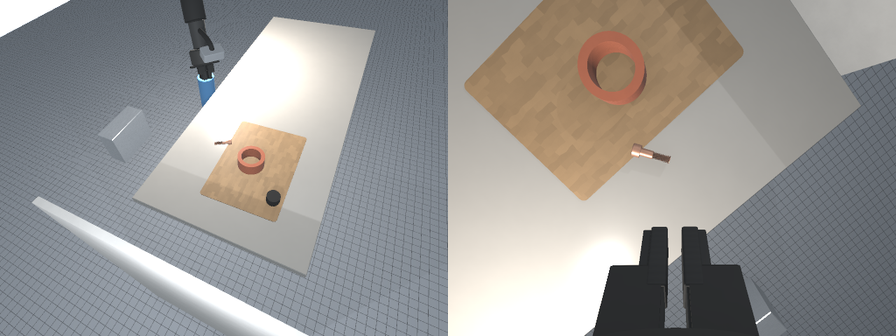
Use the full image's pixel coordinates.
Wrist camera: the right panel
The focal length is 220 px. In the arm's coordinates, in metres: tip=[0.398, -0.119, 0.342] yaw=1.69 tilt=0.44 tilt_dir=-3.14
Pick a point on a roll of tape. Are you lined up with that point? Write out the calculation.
Roll of tape: pixel (600, 51)
Going straight down, the gripper lands at: (665, 160)
Error right in the image ≈ -0.106 m
Error up in the image ≈ 0.187 m
Image right, in the arm's axes = (cos(yaw), sin(yaw)) = (cos(1.69), sin(1.69)) = (-0.119, 0.993)
Image up, in the arm's axes = (-sin(yaw), cos(yaw)) = (-0.993, -0.119)
Move = error right · image right + error up · image up = -0.106 · (-0.119, 0.993) + 0.187 · (-0.993, -0.119) = (-0.173, -0.128) m
Target = tip + move = (0.398, -0.119) + (-0.173, -0.128) = (0.225, -0.247) m
Distance to move = √((-0.173)² + (-0.128)²) = 0.215 m
Lined up (within 0.02 m)? 0.215 ≥ 0.02, so no
